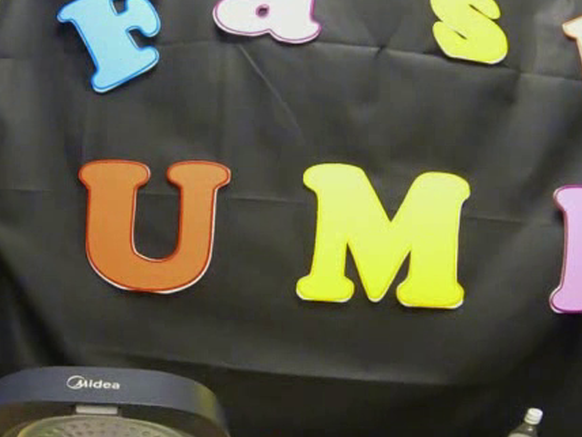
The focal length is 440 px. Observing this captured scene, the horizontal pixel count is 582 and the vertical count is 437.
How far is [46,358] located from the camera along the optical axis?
0.789m

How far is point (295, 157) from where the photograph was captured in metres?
0.821

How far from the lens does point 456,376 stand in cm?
77.7

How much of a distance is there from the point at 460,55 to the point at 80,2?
2.768 ft

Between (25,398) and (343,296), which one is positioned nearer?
(25,398)

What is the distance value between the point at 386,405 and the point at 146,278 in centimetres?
55.7

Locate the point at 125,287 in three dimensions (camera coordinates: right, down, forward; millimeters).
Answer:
(-320, 153, 790)

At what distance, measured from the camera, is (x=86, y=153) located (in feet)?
2.699

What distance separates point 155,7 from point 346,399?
100.3 centimetres

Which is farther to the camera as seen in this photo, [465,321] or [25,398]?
[465,321]

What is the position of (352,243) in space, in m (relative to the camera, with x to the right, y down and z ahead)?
(0.117, 0.049, 0.805)

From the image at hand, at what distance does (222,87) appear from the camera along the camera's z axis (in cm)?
82.6

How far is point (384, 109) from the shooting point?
2.690 feet

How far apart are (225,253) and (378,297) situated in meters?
0.306

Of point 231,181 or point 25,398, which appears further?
point 231,181

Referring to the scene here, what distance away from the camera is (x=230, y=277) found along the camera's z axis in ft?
2.624

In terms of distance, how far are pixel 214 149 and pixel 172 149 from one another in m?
0.084

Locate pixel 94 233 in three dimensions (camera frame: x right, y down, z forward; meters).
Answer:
(-0.390, 0.029, 0.802)

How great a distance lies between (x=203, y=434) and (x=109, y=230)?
2.077 feet

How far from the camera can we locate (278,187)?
2.678 ft

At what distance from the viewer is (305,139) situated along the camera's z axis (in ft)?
2.706
